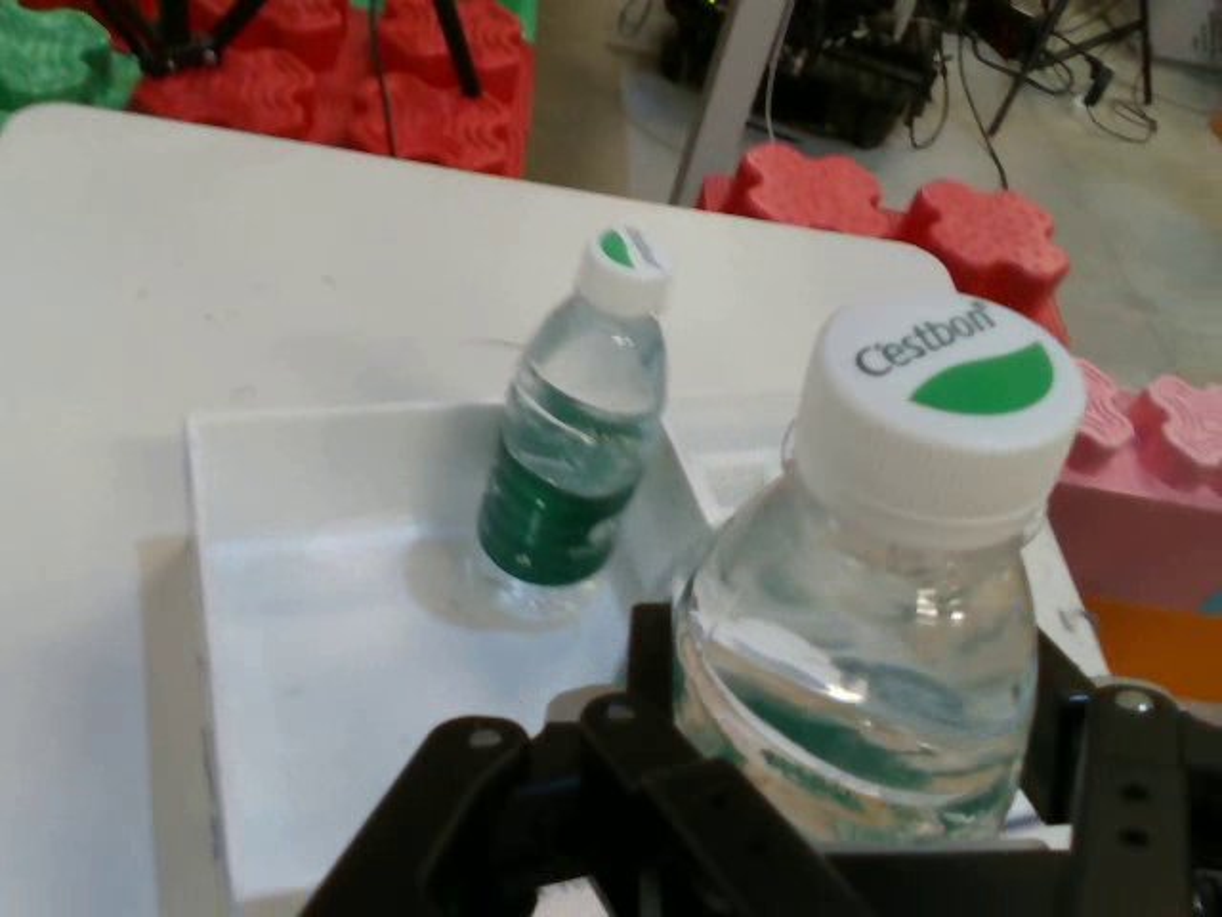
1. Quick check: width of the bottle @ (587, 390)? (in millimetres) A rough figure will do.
57 millimeters
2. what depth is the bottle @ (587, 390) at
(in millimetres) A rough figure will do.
404 millimeters
